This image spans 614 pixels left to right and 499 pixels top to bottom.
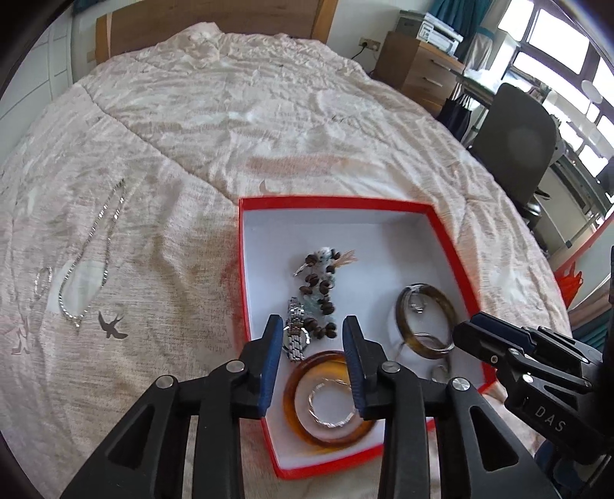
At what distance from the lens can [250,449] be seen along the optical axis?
0.382 feet

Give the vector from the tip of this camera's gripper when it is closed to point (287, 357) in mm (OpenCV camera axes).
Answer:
(-18, 35, 32)

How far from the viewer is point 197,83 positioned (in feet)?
1.38

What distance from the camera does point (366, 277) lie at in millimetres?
215

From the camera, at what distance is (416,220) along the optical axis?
251 millimetres

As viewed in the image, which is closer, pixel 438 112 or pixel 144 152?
pixel 144 152

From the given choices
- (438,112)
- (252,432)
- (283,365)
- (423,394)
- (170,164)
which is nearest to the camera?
(423,394)

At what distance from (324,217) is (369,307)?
93 millimetres

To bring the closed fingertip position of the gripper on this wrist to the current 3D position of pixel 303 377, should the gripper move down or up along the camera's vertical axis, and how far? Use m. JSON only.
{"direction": "down", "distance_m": 0.049}

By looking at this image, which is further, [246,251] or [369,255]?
[369,255]

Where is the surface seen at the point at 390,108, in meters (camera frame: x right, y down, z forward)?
(0.215, -0.418, 0.523)

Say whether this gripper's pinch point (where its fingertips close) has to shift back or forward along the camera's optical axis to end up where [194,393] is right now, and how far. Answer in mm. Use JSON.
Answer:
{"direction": "back", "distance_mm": 67}

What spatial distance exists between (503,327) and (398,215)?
0.519 feet

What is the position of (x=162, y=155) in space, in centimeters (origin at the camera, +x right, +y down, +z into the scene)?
(-19.7, -13.9, 24.2)

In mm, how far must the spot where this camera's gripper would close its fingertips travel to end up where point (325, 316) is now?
57

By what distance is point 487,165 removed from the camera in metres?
0.80

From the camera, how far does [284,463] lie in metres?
0.11

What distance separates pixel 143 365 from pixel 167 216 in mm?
135

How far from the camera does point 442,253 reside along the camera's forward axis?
230 millimetres

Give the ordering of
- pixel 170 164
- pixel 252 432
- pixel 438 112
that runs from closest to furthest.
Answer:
pixel 252 432, pixel 170 164, pixel 438 112

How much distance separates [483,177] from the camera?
0.41m

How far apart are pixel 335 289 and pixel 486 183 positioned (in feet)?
1.50

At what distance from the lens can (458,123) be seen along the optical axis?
3.877ft

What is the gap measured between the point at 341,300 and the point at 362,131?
346mm

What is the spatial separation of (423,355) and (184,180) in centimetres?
29.3

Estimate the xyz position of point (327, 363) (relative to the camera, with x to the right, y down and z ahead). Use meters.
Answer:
(0.011, 0.075, 0.163)

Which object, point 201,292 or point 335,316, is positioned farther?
point 335,316
